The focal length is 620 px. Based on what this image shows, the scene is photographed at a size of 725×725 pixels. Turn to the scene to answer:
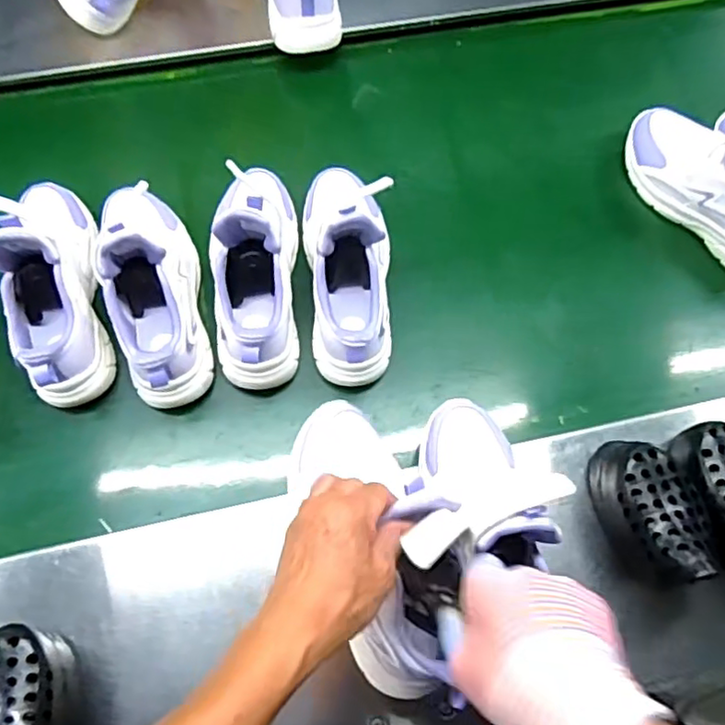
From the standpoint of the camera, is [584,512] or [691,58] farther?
[691,58]

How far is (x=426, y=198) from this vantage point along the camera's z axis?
757mm

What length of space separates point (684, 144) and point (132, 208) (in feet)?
2.048

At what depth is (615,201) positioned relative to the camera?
764 mm

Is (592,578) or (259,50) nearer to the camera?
(592,578)

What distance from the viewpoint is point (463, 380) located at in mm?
688

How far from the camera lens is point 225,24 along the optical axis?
837 millimetres

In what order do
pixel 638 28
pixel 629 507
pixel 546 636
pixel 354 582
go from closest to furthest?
pixel 546 636
pixel 354 582
pixel 629 507
pixel 638 28

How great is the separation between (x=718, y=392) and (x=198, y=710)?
2.012 ft

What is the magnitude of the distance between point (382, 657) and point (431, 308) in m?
0.378

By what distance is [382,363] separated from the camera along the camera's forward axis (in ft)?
2.140

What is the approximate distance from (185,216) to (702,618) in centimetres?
67.9

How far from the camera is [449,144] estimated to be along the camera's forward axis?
0.779m

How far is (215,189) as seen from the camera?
74.8 centimetres

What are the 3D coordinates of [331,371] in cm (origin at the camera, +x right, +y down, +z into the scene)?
(-3.2, 0.9, 64.9)

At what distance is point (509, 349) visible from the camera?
0.697 metres

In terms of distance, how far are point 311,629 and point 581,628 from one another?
0.511 ft

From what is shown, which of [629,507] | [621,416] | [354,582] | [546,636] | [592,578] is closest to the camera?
[546,636]

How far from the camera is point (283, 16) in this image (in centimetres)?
74.4

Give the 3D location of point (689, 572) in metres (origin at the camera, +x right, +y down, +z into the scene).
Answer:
(0.258, 0.166, 0.491)

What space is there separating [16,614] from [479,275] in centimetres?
58.4

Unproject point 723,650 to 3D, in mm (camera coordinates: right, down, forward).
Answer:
(358, 286, 618)
